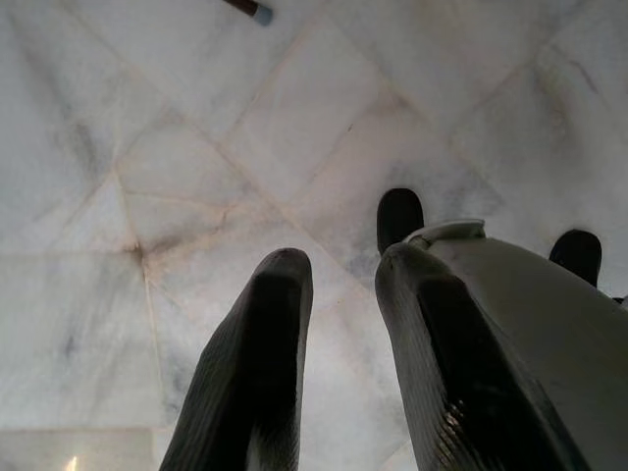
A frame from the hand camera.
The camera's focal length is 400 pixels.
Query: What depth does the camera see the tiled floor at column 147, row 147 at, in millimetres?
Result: Estimated at 673 millimetres.
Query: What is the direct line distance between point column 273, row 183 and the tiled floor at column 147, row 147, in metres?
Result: approx 0.222 metres
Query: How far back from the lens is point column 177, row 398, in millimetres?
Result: Somewhere near 720 millimetres.
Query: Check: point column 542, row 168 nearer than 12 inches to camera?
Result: no
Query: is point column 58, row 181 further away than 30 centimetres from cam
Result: yes
